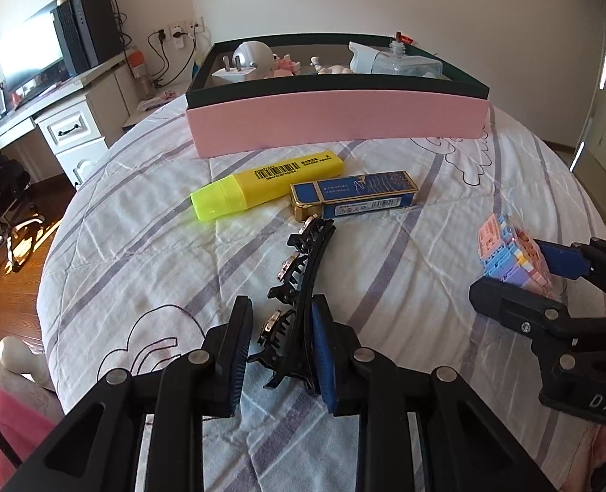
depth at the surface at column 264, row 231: 15.5 cm
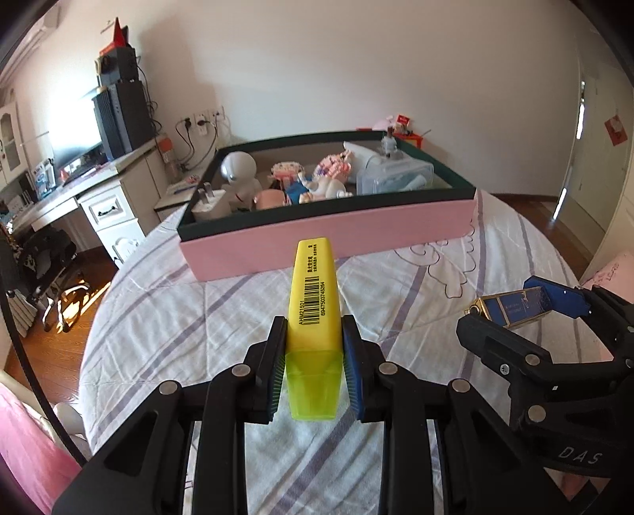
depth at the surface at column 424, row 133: 130.9 cm
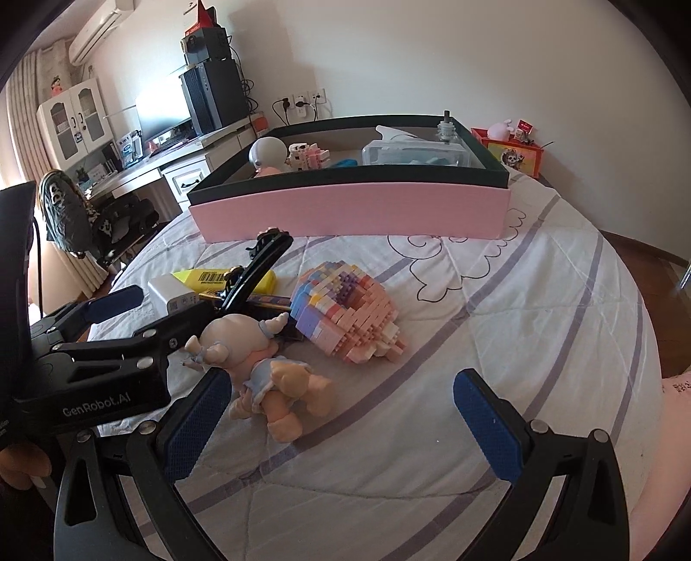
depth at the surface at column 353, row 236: 21.4 cm
